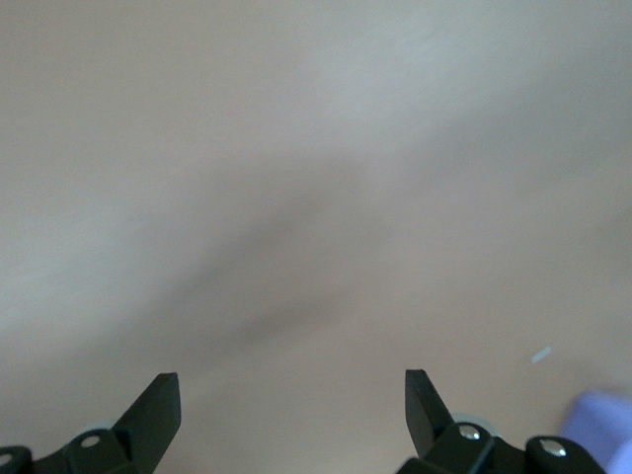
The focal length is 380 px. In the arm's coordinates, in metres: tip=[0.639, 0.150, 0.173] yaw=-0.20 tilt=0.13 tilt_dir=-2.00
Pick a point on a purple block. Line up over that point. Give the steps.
Purple block: at (597, 424)
Spot straight below the gripper: (310, 257)
Gap right in the picture ≈ 0.259 m
Gap up in the picture ≈ -0.151 m
Picture right, in the arm's axes = (cos(yaw), sin(yaw)) = (cos(-0.20), sin(-0.20)) = (0.980, -0.199)
Picture up, in the arm's axes = (-sin(yaw), cos(yaw)) = (0.199, 0.980)
Move = gap right × picture right + gap up × picture up = 0.259 × (0.980, -0.199) + (-0.151) × (0.199, 0.980) = (0.224, -0.200) m
Target = tip + move = (0.639, 0.150) + (0.224, -0.200) = (0.863, -0.050) m
Distance to move = √(0.224² + (-0.200)²) = 0.300 m
Lined up to begin with (within 0.02 m)? 0.300 ≥ 0.02, so no
